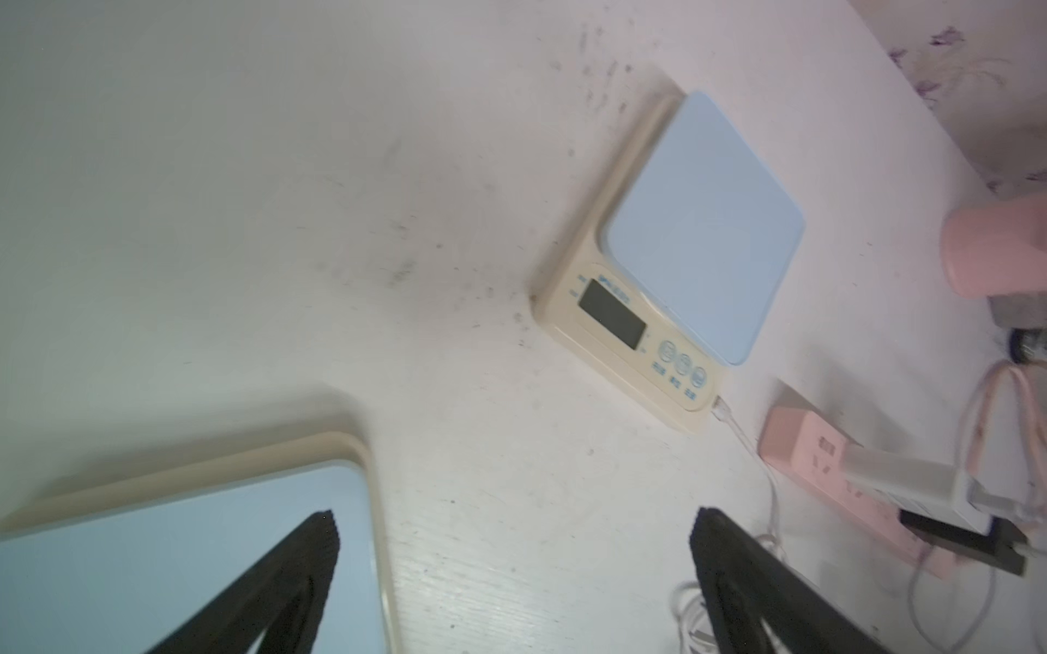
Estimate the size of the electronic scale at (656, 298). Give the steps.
Actual span ≈ 17.2 cm
Edges: (612, 380), (746, 145)
Span in pixels = √((746 - 612)² + (380 - 145)²) = 271 px
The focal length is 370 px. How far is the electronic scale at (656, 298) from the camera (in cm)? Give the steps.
Distance from the camera = focal length × actual span / span in pixels = 370 × 17.2 / 271 = 23.5 cm
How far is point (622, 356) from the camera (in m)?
0.222
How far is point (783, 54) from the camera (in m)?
0.311
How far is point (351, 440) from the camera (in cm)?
18.5
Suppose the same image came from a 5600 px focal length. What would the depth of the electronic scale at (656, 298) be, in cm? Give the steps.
Distance from the camera = focal length × actual span / span in pixels = 5600 × 17.2 / 271 = 355.4 cm
